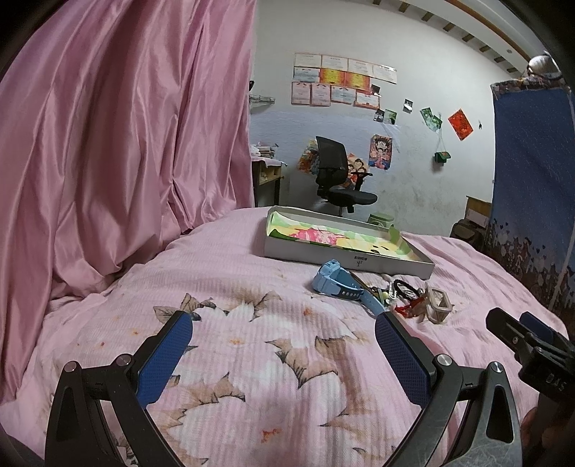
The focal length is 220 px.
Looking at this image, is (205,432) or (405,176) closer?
(205,432)

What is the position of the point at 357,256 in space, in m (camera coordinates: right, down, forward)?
(0.123, 0.010, 0.359)

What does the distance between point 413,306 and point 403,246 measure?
283 millimetres

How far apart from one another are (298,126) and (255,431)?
7.863 ft

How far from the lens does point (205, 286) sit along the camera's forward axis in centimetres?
22.7

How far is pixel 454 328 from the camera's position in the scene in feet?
0.750

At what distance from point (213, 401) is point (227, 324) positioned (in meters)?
0.075

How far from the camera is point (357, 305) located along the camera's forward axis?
27.0 cm

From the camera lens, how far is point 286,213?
0.581m

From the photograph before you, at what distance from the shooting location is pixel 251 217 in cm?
58.2

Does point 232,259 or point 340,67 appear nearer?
point 232,259

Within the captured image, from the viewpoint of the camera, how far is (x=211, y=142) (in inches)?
40.11

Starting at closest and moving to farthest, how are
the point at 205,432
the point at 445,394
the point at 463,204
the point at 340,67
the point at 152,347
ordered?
the point at 445,394 → the point at 152,347 → the point at 205,432 → the point at 340,67 → the point at 463,204

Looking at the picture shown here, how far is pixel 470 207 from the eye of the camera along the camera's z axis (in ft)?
4.384

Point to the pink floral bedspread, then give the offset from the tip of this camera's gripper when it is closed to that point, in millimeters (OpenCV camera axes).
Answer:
[230,287], offset (-56, 4, 93)

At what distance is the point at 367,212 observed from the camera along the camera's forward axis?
2.254 meters

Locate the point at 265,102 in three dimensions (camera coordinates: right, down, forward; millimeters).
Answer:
(-208, -1576, 1965)

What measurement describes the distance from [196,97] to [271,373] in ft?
3.775
